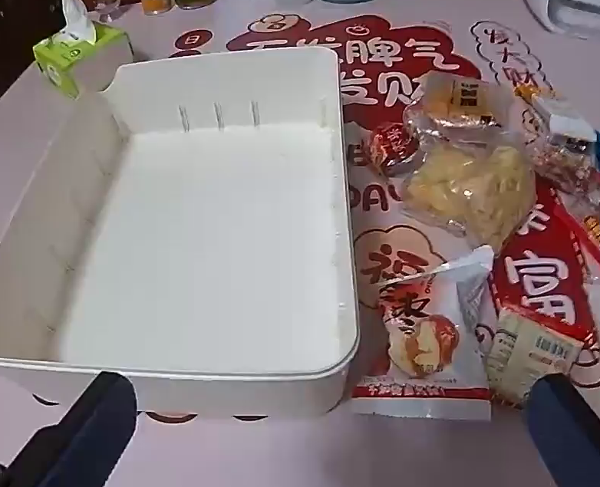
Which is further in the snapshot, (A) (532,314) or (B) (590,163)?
(B) (590,163)

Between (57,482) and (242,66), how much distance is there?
387mm

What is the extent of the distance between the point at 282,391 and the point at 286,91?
28.9 centimetres

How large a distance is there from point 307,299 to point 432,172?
13.7cm

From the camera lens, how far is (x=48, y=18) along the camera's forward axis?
5.018ft

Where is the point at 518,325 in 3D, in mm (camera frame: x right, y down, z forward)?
(142, 54, 282)

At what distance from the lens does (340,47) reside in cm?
54.9

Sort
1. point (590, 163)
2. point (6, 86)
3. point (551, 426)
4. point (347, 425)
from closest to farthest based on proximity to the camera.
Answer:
point (551, 426) < point (347, 425) < point (590, 163) < point (6, 86)

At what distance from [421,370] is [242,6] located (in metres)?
0.63

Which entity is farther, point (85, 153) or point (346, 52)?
point (346, 52)

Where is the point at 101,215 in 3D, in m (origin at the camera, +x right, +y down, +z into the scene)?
(-0.173, -0.024, 0.386)

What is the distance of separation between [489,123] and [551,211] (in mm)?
92

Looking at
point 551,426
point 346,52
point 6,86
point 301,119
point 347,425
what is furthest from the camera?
point 6,86

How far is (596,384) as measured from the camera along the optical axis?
0.26 meters

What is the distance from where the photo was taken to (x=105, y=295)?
0.33 m

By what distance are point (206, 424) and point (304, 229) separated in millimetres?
162

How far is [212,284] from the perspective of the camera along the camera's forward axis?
0.33m

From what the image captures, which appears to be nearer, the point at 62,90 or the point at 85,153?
the point at 85,153

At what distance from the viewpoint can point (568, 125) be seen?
0.37 m

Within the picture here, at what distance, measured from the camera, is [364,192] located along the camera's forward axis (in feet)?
1.26

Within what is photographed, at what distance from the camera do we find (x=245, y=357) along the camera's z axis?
11.65 inches

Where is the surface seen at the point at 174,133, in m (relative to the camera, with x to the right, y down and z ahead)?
(-0.126, -0.109, 0.454)

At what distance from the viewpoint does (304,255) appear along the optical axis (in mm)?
344
